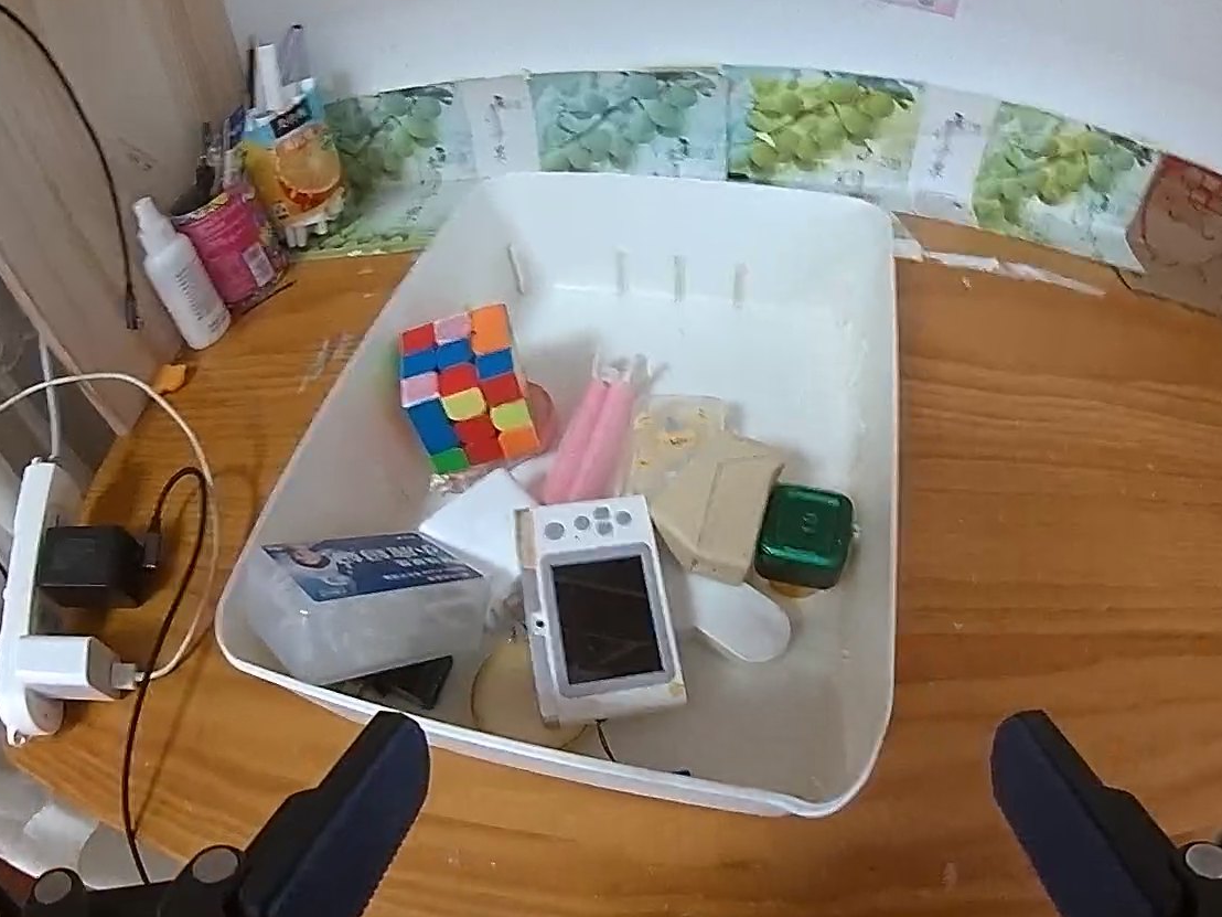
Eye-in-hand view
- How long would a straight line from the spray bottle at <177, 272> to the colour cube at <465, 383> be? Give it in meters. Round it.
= 0.31
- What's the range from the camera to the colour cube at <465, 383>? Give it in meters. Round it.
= 0.29
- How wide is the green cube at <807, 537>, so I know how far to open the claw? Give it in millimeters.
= 39
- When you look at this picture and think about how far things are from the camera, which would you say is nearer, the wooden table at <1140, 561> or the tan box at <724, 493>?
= tan box
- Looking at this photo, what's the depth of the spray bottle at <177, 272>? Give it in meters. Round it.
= 0.36
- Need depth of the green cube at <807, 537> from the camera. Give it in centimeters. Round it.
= 28
